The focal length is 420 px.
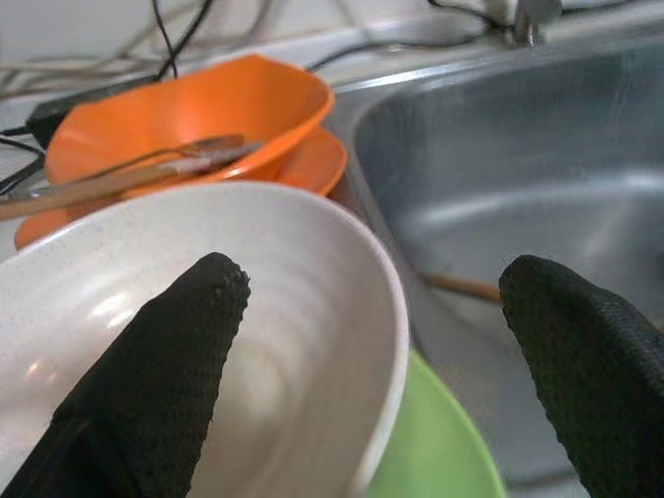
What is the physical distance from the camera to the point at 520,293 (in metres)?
0.09

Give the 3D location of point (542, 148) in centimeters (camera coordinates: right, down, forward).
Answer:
(24.3, -12.0, 49.2)

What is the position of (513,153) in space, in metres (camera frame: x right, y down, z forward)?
(0.205, -0.114, 0.486)

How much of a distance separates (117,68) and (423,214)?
0.37m

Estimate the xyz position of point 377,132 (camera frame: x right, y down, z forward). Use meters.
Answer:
(0.038, -0.113, 0.400)

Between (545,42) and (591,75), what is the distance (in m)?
0.06

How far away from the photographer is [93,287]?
182 mm

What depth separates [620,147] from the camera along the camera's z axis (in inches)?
19.83

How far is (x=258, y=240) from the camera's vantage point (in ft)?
0.59

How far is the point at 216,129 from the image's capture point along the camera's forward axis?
343mm

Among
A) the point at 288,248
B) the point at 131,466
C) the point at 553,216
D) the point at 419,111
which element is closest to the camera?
the point at 131,466

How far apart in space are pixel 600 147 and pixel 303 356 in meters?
0.50

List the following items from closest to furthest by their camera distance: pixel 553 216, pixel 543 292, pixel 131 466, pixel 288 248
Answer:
pixel 131 466 → pixel 543 292 → pixel 288 248 → pixel 553 216

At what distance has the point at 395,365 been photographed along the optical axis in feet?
0.33

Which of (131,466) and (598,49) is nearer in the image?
(131,466)

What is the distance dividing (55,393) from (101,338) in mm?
27

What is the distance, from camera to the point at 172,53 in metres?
0.41

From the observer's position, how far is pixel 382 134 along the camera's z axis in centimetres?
40.5

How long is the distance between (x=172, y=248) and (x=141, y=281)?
2.1 centimetres

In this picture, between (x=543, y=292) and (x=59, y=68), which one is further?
(x=59, y=68)

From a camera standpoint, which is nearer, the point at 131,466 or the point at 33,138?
the point at 131,466

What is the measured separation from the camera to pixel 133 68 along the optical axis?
0.44 m

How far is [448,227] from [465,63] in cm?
18.0
